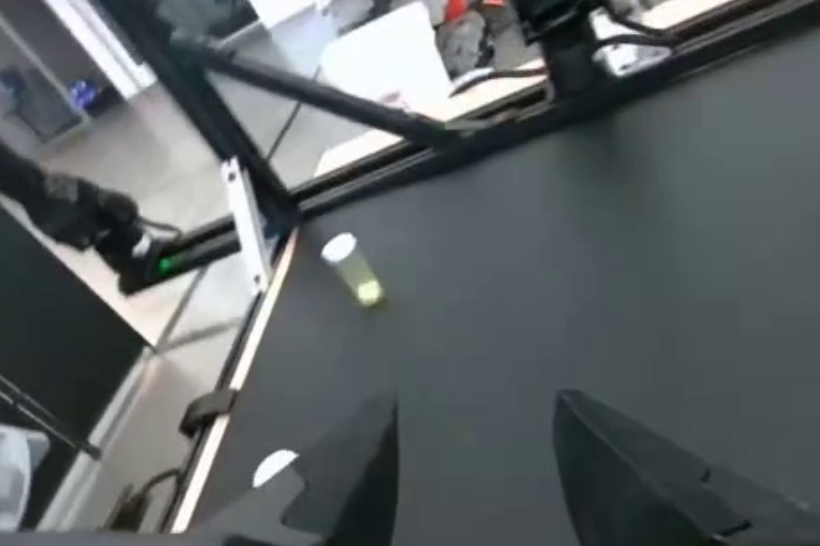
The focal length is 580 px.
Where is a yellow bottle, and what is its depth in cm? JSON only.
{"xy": [354, 271], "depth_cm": 48.5}
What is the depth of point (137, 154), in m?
4.676
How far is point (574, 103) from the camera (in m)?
0.555
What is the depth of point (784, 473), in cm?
26.0
